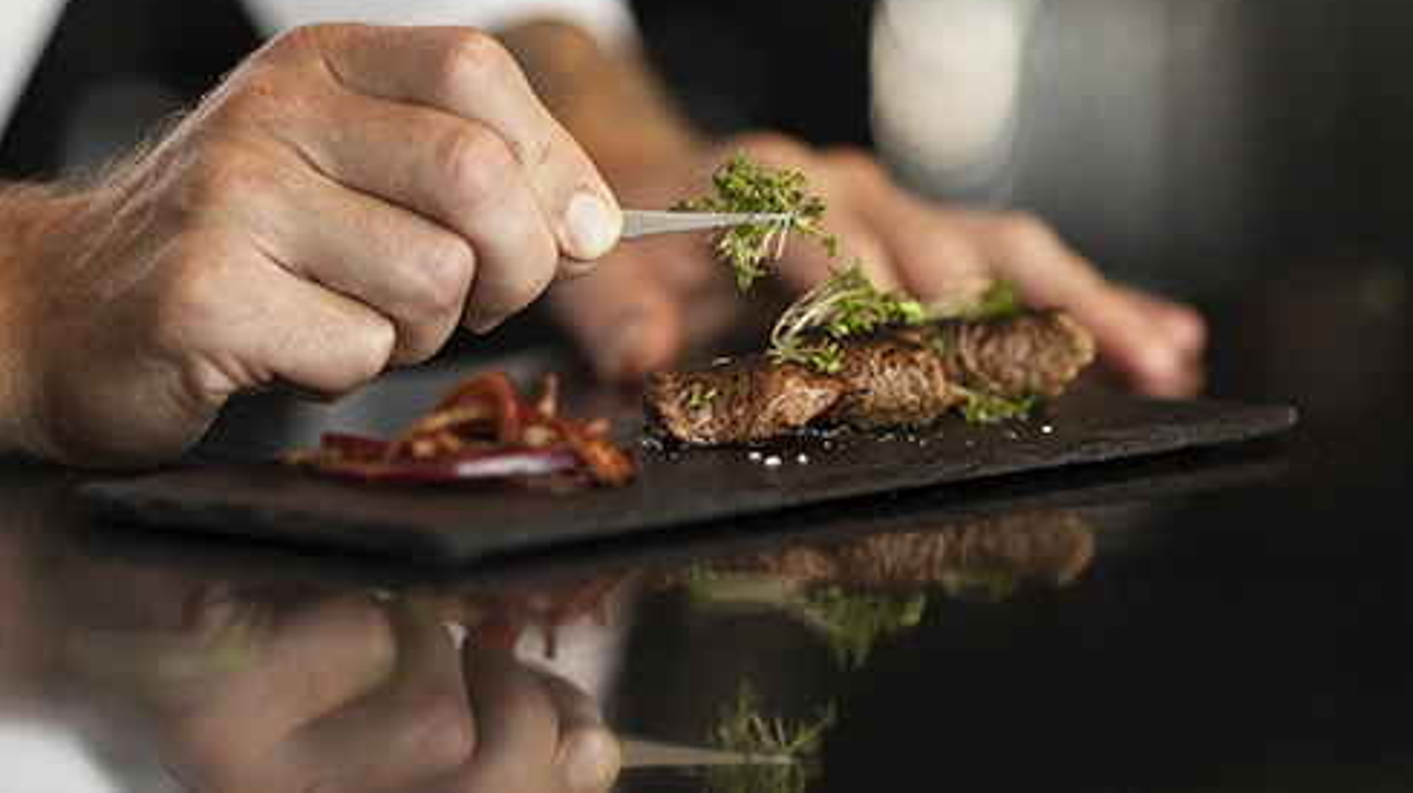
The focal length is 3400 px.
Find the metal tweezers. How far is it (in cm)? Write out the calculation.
Position in the image: (687, 220)
Endpoints: (624, 226), (788, 217)
Apparent size = √((788 − 624)² + (226 − 217)²) = 164 px
Actual size ≈ 3.8 cm
Distance = focal length × actual size / apparent size = 3400 × 3.8 / 164 = 78.8 cm
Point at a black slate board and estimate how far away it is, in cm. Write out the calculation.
Position in the image: (664, 485)
Endpoints: (93, 511), (1287, 425)
Apparent size = √((1287 − 93)² + (511 − 425)²) = 1197 px
Actual size ≈ 25.7 cm
Distance = focal length × actual size / apparent size = 3400 × 25.7 / 1197 = 73.0 cm
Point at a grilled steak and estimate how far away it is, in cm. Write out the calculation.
Position in the image: (872, 379)
Endpoints: (647, 413), (1091, 344)
Apparent size = √((1091 − 647)² + (413 − 344)²) = 449 px
Actual size ≈ 10.8 cm
Distance = focal length × actual size / apparent size = 3400 × 10.8 / 449 = 81.8 cm
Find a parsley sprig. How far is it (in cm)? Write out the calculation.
Position in the image: (759, 197)
Endpoints: (702, 180), (834, 246)
Apparent size = √((834 − 702)² + (246 − 180)²) = 148 px
Actual size ≈ 3.6 cm
Distance = focal length × actual size / apparent size = 3400 × 3.6 / 148 = 82.7 cm
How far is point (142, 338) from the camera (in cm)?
76.3
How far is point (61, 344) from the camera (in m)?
0.78
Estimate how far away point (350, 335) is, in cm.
76.2
